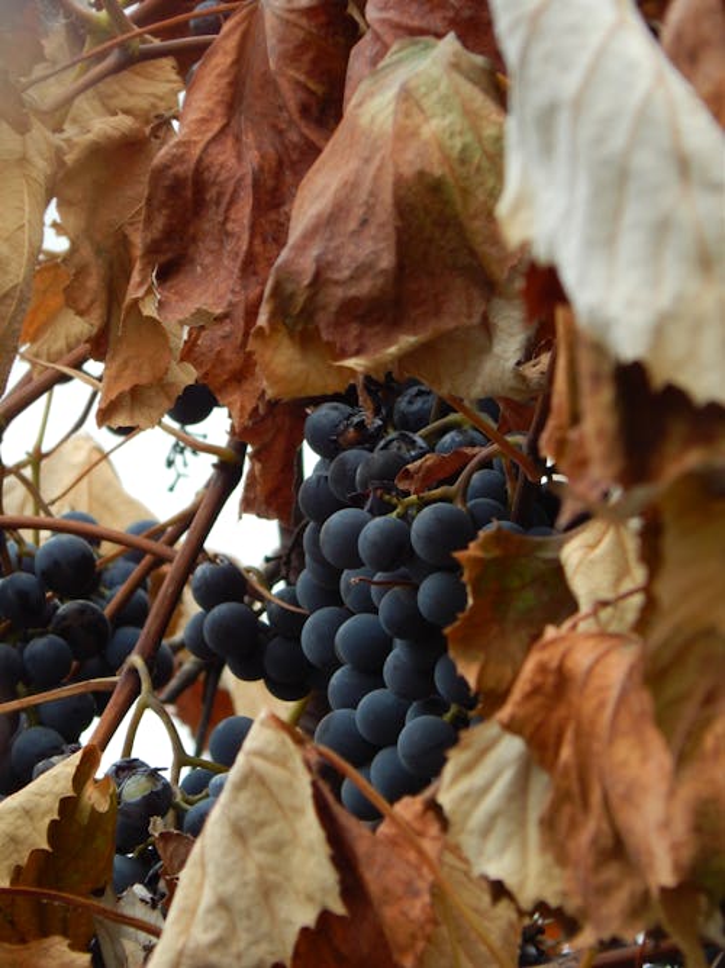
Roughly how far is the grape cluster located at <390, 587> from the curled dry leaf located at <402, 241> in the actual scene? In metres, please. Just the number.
0.122
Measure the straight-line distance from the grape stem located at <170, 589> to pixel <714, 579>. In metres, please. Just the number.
0.336
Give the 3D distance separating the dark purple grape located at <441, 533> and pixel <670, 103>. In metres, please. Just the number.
0.206
